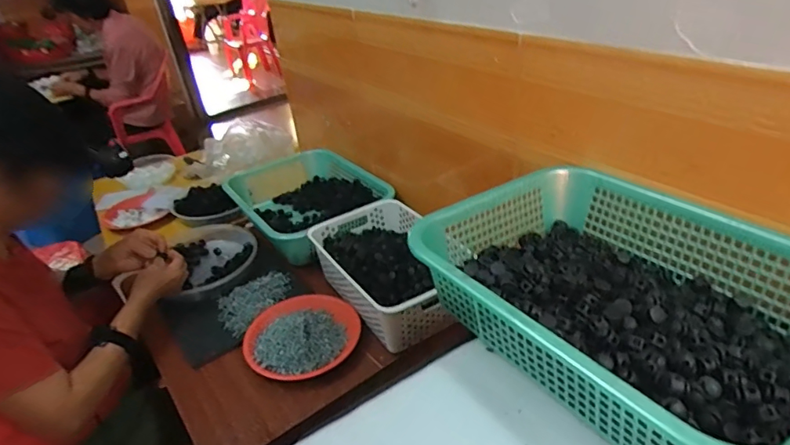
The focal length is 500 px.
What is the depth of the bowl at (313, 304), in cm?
85.7
